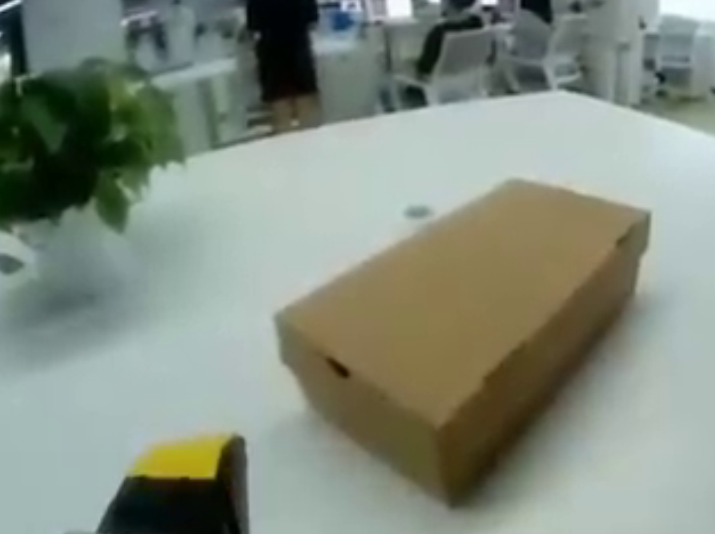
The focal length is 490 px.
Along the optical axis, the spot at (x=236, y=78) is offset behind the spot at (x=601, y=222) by 261.8 cm.
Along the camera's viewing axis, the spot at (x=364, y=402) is 28.5 cm out.
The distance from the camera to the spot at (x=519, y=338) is 27.3 cm.
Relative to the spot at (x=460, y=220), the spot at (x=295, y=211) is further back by 30.8 cm.
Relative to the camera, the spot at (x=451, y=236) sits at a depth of 39.3 cm.
